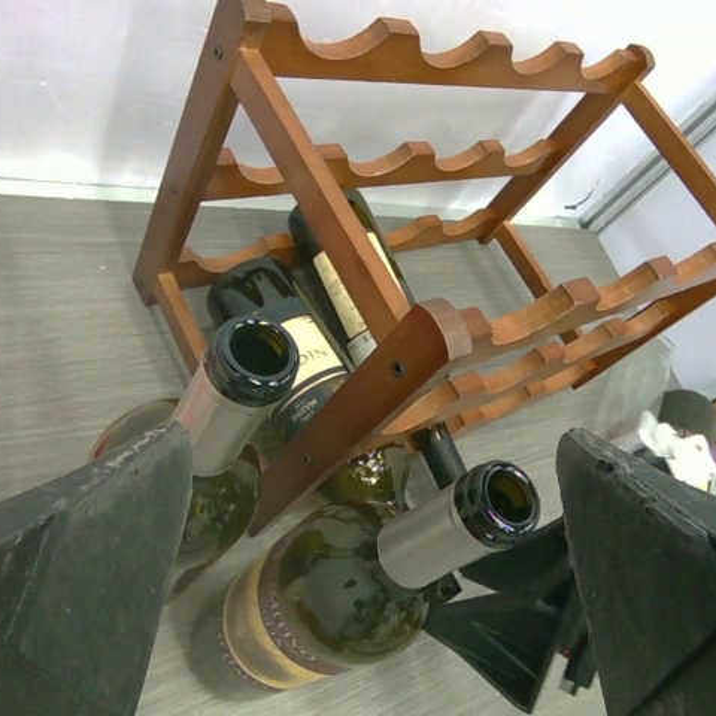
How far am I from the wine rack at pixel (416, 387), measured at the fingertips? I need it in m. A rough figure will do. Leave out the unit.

0.14

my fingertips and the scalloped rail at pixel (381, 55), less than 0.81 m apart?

Yep.

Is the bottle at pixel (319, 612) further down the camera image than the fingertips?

Yep.

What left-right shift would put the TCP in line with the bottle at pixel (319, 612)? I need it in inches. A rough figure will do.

1 to the left

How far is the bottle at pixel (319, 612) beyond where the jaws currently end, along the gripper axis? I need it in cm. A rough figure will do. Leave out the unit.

1

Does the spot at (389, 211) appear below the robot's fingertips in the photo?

Nope.

